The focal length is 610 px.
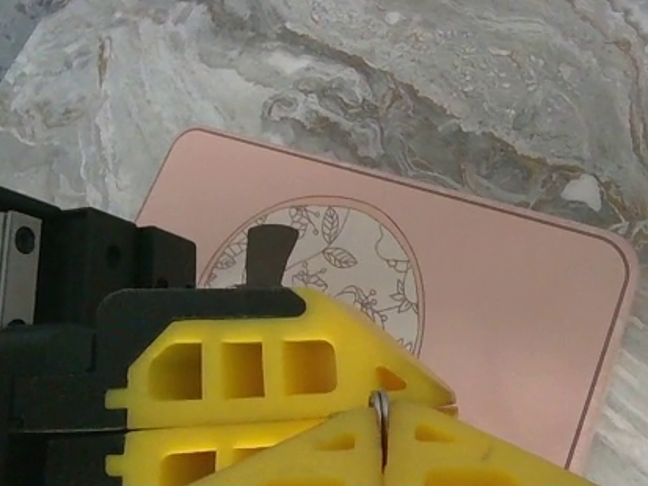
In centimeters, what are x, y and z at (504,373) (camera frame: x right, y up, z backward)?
(6.7, -4.9, -22.6)

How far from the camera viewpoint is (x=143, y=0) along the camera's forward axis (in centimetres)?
53.0

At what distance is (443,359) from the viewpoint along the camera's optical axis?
0.24 m

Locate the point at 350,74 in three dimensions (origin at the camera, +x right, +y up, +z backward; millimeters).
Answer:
(18, 114, -407)

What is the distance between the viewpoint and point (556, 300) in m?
0.23

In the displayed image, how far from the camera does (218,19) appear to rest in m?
0.48

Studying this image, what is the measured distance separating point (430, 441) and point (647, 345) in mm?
247

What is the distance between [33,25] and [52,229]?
584 millimetres

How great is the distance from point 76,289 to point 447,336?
14.2 cm

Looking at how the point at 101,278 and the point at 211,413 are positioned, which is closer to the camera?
the point at 211,413

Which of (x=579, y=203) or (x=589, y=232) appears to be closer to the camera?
(x=589, y=232)

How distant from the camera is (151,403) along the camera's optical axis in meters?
0.12

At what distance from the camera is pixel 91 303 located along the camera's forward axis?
0.494 ft

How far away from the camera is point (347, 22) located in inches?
16.59

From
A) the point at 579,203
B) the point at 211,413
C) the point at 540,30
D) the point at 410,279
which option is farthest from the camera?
the point at 540,30

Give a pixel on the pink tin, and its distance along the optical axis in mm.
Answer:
(501,286), 235 mm

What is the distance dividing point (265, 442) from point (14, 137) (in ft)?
1.71

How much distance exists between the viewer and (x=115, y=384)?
118mm
